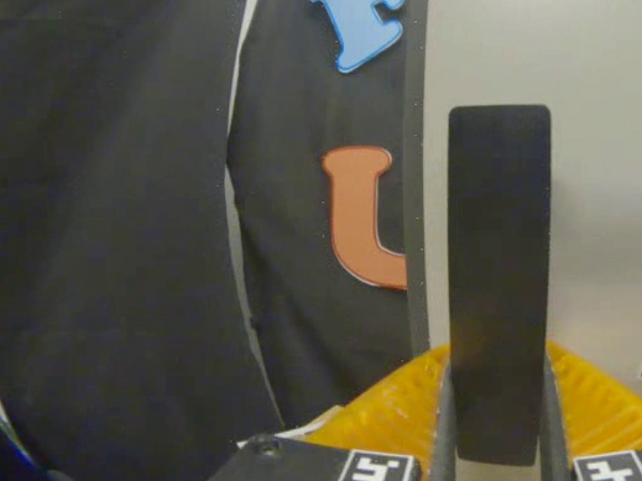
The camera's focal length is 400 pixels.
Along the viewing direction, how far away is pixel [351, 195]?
94.7cm
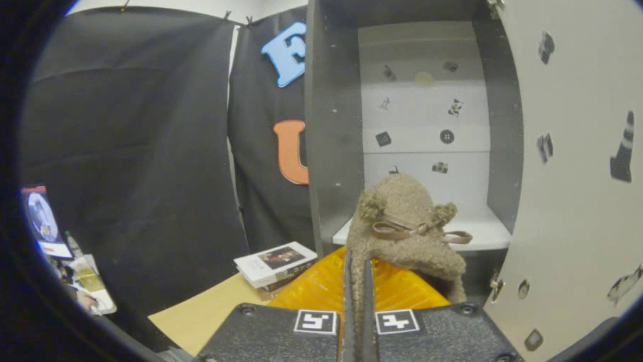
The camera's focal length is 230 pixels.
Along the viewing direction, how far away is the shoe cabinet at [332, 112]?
44.7cm
